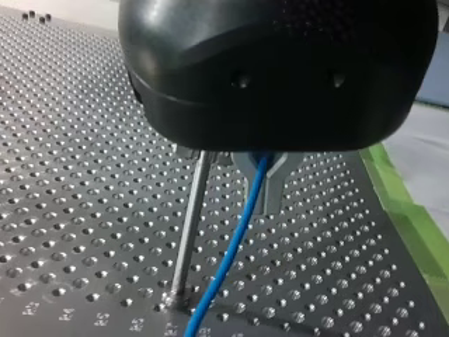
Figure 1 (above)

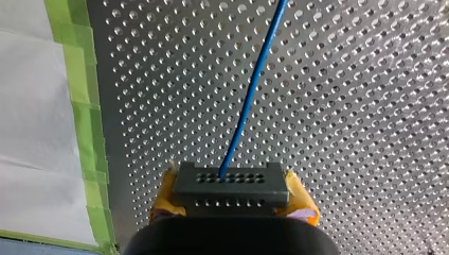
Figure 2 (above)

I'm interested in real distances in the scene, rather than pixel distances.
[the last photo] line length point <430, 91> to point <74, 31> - 16.5 inches
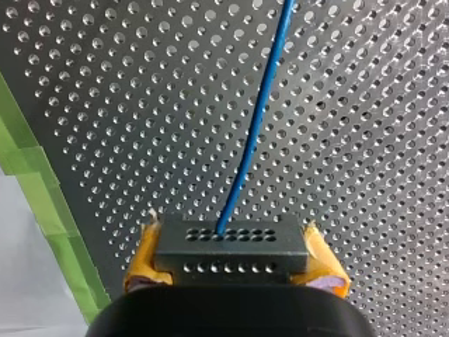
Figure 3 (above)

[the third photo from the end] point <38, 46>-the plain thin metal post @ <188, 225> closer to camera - the plain thin metal post @ <188, 225>
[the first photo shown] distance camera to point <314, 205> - 16.0 inches
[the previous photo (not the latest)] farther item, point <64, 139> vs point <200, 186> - point <64, 139>
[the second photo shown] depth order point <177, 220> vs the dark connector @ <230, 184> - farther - the dark connector @ <230, 184>
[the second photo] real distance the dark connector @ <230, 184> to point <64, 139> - 17.5 inches
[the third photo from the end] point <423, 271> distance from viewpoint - 13.7 inches
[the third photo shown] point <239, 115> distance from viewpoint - 15.8 inches
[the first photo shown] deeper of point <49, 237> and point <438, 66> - point <438, 66>
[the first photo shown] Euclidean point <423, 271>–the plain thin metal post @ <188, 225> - 8.7 inches
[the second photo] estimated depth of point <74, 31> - 14.9 inches
